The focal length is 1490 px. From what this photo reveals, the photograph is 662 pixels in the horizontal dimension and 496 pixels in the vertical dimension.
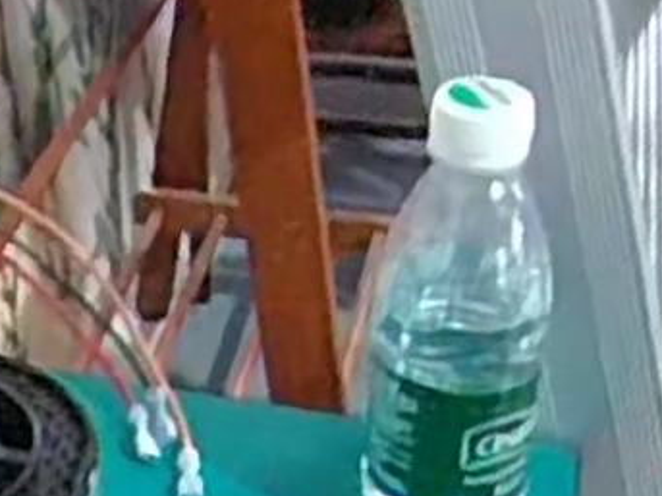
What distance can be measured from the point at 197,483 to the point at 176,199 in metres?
1.355

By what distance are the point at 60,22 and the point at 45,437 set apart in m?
1.338

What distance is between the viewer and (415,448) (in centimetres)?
51.9

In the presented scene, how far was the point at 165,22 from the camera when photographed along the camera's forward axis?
5.829 feet

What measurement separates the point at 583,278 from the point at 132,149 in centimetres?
112.5

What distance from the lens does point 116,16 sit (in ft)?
5.865

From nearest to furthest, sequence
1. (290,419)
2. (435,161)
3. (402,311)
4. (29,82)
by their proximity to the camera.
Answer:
(435,161)
(402,311)
(290,419)
(29,82)

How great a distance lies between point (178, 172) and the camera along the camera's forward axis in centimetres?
206.5

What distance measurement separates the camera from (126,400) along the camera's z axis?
58.9cm

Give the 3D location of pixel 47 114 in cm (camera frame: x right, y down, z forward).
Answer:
(-31.5, -14.8, 164.8)

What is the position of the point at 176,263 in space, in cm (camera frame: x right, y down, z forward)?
(-21.0, 2.1, 202.5)

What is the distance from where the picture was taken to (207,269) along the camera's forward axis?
206.0cm

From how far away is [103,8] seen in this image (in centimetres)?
176.2

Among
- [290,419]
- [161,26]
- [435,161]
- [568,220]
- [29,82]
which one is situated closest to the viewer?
[435,161]

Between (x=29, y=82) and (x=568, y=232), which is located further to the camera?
(x=29, y=82)

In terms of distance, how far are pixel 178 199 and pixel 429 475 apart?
1414 millimetres

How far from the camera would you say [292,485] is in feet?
1.903

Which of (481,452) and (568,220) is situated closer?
(481,452)

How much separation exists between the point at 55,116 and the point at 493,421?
4.041 ft

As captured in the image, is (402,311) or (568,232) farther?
(568,232)

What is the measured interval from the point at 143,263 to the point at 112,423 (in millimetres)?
1417

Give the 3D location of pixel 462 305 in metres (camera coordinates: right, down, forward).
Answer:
(0.048, 0.021, 0.544)

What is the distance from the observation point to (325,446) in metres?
0.596
